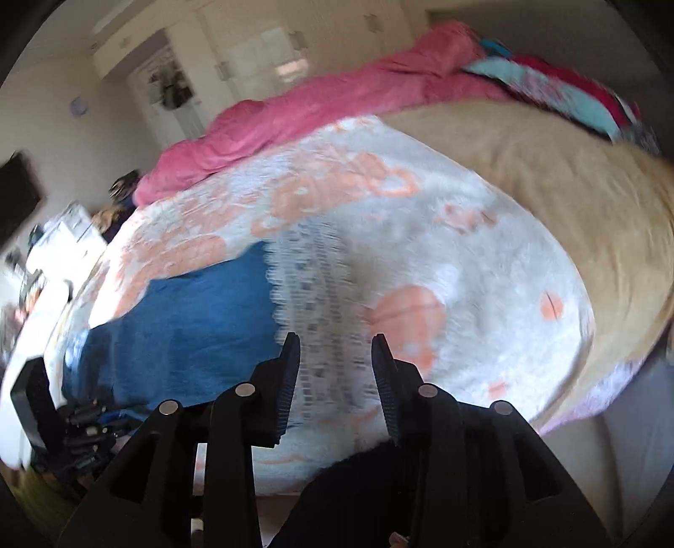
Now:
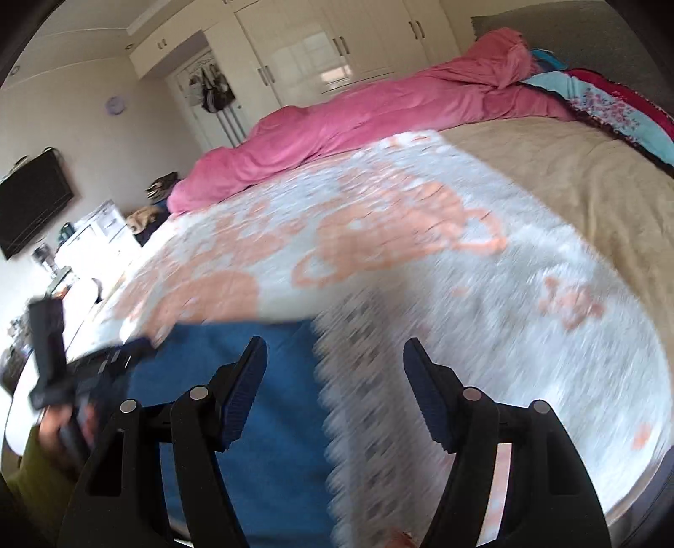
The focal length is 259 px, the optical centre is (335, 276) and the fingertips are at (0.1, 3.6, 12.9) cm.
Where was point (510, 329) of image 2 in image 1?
[412, 235]
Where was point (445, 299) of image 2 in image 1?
[363, 224]
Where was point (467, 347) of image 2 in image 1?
[378, 247]
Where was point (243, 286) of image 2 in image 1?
[211, 245]
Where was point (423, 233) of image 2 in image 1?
[353, 189]
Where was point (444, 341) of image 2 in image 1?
[360, 245]
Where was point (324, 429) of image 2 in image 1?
[275, 317]
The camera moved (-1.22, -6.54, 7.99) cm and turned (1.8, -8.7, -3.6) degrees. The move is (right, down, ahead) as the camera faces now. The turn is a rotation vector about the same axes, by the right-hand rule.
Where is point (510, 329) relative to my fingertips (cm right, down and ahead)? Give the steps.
Same point in image 1: (412, 235)
Lens distortion: too large to triangulate
Depth ≈ 15.3 cm
Right of the camera ≈ 12.7 cm
Down from the camera ≈ 3.8 cm
From the fingertips = (right, down, depth) - fingertips = (12.7, 3.8, 15.3) - (0.1, 3.6, 12.9) = (12.6, 0.2, 2.4) cm
Is that point where the fingertips would close? no
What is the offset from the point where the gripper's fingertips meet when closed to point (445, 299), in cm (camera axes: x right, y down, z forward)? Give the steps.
Same point in image 1: (363, 224)
Lens distortion: small
Without the rotation = (363, 224) rotated by (-1.8, 8.7, 3.6) degrees = (407, 234)
Parallax in y = 234 - 299 = -65 px
Pixels from centre = 234 - 276 = -42 px
Depth = (focal length · move down - pixels from centre · move ahead) / parallax = (259 · (-6.54) - (-42) · 7.99) / (-65) = (-1693.86 - (-335.58)) / (-65) = -1358.28 / (-65) = 20.9 cm
Right of the camera ≈ 9.5 cm
Down from the camera ≈ 2.0 cm
From the fingertips = (right, down, depth) - fingertips = (9.5, 2.0, 20.9) - (0.1, 3.6, 12.9) = (9.4, -1.6, 8.0) cm
Is that point where the fingertips would close? no
